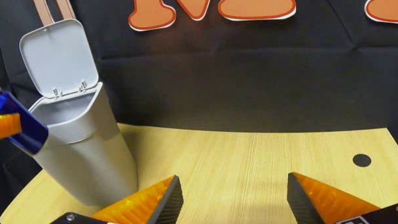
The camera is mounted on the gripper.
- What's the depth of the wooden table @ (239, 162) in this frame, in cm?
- 56.1cm.
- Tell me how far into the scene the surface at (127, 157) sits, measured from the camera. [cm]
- 55.5cm.
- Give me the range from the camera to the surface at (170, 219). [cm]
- 12.4cm.
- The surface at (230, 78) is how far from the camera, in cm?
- 49.8cm.
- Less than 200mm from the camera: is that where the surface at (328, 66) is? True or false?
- False.
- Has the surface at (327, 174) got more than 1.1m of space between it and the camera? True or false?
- False.
